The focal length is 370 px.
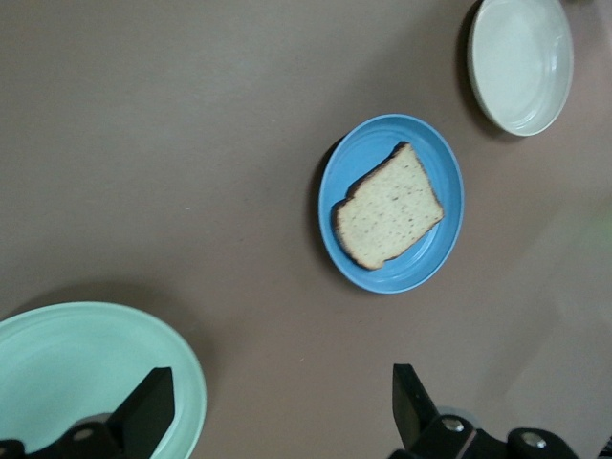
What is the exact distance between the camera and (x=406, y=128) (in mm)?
420

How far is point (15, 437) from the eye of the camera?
29.2 centimetres

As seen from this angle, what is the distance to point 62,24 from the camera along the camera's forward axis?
0.952ft

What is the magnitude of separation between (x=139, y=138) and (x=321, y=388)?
32.3cm

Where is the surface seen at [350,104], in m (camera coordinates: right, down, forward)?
(0.045, -0.141, 0.406)

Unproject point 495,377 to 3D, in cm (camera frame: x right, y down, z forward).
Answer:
(28.1, 21.7, 55.3)

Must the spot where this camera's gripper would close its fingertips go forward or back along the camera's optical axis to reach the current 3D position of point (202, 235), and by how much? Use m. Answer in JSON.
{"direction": "forward", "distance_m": 0.186}

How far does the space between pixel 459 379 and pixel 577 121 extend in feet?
1.45

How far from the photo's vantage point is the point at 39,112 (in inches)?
11.34

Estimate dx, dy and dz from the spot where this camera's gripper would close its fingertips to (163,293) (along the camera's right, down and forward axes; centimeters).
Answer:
(-12.4, -0.8, 17.4)

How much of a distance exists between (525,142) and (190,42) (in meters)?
0.47

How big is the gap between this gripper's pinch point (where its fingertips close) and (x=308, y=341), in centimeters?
25.2

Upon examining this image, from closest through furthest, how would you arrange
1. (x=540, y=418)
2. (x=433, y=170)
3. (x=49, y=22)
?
(x=49, y=22) < (x=433, y=170) < (x=540, y=418)

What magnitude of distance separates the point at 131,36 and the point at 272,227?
207 mm

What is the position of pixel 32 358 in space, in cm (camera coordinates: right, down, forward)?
(-21.9, 9.9, 29.1)

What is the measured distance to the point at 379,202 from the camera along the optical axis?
410mm

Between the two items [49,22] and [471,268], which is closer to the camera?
[49,22]

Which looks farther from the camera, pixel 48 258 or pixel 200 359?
pixel 200 359

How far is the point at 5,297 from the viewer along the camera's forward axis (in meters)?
0.29

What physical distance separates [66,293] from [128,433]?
24.1 centimetres

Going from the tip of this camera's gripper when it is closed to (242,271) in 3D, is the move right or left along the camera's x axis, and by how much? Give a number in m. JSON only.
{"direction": "left", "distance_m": 0.056}

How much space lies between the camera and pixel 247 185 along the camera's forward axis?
0.36 m

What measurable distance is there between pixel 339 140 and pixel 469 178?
20.2cm

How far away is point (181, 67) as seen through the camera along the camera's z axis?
1.083ft

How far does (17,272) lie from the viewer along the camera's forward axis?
29.0cm

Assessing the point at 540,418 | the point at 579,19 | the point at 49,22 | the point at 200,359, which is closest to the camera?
the point at 49,22
